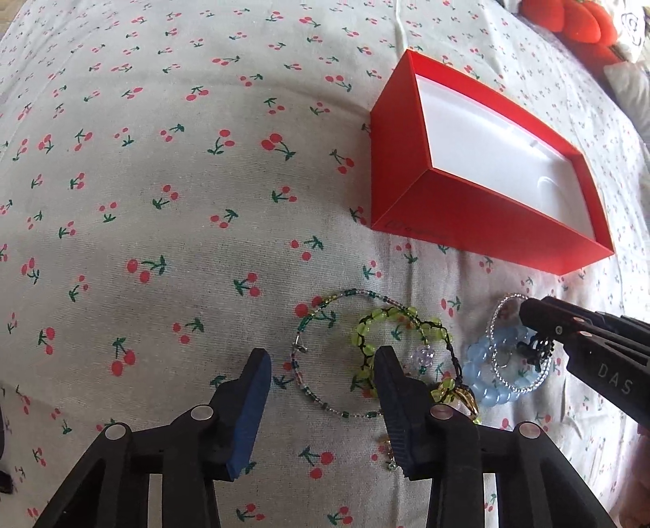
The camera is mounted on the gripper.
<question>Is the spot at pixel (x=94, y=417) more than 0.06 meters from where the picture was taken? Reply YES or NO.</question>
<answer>YES</answer>
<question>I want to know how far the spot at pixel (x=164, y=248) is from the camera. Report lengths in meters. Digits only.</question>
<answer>0.12</answer>
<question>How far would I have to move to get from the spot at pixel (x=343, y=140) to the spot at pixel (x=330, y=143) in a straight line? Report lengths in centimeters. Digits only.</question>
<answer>1</answer>
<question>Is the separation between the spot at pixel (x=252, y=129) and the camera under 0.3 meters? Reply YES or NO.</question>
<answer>YES</answer>
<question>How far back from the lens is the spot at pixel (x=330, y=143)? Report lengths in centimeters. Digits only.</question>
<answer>16</answer>
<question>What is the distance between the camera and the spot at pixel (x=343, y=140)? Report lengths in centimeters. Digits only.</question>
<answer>16</answer>
